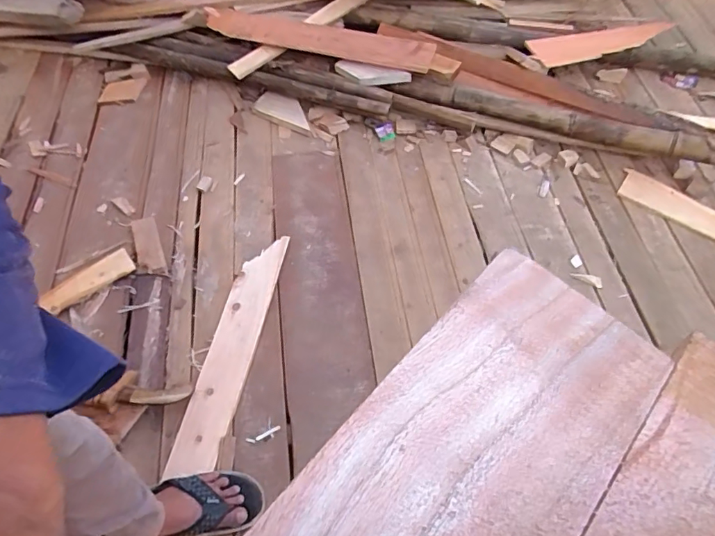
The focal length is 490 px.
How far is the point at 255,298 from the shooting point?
116.9cm

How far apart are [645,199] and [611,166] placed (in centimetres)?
14.3

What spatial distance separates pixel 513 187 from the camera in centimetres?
140.9

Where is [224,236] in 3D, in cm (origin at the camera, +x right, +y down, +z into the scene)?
(-35.3, -8.4, 131.9)

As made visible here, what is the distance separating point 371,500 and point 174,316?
40.41 inches

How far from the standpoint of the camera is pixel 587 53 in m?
1.51

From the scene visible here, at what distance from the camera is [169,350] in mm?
1128

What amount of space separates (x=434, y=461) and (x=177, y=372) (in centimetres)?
96.4

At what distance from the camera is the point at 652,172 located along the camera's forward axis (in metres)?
1.40

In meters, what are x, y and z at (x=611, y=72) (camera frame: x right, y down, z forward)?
(0.845, -0.649, 1.597)

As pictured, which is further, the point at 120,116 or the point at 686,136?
the point at 120,116

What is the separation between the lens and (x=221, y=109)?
5.314 ft

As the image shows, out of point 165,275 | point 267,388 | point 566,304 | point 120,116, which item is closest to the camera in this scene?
point 566,304

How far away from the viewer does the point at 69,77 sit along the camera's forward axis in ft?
5.72

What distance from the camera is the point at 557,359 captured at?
11.01 inches

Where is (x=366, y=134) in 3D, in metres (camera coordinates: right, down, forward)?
(0.028, -0.404, 1.483)

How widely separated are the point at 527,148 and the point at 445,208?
346 millimetres

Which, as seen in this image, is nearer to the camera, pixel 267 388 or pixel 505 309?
pixel 505 309

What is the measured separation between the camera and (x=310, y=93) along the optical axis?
4.879 ft

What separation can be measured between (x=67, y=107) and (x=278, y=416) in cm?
133.8

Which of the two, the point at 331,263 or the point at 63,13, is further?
the point at 63,13

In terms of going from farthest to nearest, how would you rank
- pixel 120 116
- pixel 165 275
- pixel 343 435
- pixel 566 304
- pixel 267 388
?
pixel 120 116, pixel 165 275, pixel 267 388, pixel 566 304, pixel 343 435

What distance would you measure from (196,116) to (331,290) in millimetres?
797
